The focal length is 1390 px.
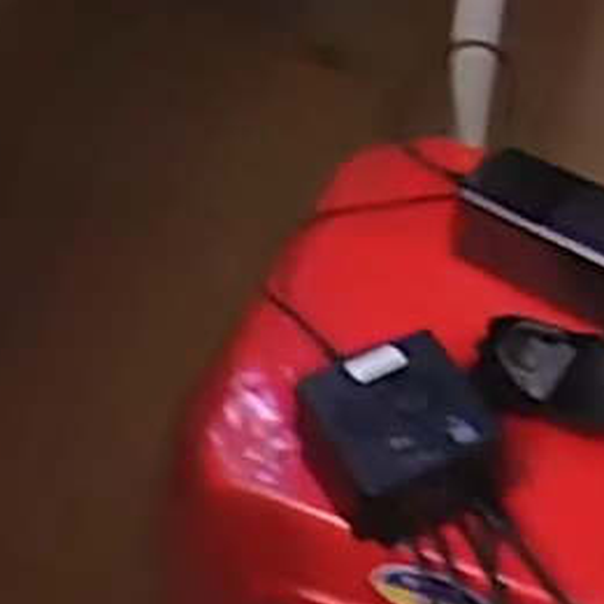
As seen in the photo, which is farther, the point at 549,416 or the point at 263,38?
the point at 263,38

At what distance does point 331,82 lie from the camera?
1552 millimetres

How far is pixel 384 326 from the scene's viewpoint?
2.630ft

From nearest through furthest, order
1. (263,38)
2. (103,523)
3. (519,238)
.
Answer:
(519,238)
(103,523)
(263,38)

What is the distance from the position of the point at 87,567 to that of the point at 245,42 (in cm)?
58.9

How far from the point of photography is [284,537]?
65.7cm

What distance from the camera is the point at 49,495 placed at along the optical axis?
46.01 inches

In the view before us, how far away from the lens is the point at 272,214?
1672 millimetres

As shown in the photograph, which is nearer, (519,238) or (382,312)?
(519,238)

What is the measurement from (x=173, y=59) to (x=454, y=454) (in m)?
0.988

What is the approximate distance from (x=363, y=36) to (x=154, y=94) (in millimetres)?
236

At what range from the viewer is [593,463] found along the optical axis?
0.656 meters

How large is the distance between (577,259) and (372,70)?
0.881 m

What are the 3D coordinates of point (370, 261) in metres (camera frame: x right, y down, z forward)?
(0.039, -0.023, 0.786)

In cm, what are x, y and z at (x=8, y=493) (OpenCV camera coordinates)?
(-23.7, 15.7, 116.2)

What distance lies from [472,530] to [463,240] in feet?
0.543

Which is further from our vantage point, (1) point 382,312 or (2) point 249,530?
(1) point 382,312

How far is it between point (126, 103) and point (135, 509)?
54.0cm

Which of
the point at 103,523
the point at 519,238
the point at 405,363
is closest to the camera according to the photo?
the point at 405,363

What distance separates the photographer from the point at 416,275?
0.786 meters

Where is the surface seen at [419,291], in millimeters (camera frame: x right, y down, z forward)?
(66, -6, 790)

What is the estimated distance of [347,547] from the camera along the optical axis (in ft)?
2.120

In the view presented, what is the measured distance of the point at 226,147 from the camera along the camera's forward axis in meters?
1.612
